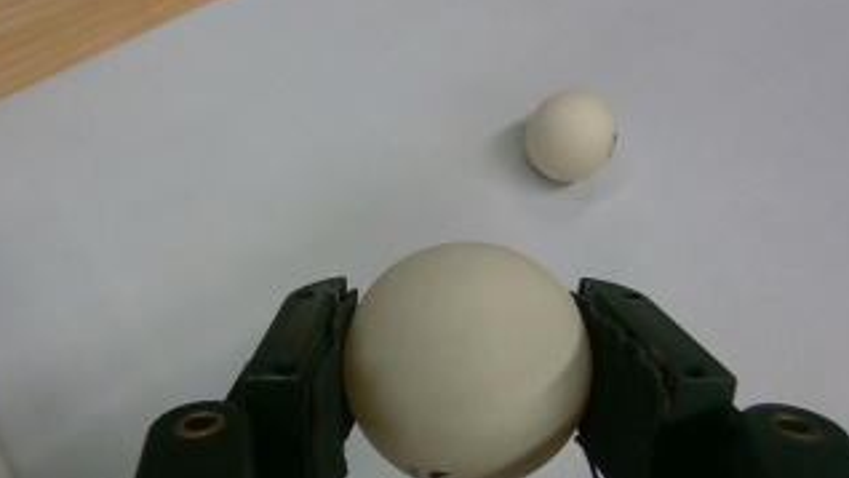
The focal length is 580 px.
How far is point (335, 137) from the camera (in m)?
0.279
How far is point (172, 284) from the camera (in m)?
0.247
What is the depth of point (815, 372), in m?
0.253
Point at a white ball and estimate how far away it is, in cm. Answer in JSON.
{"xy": [572, 126], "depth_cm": 24.8}
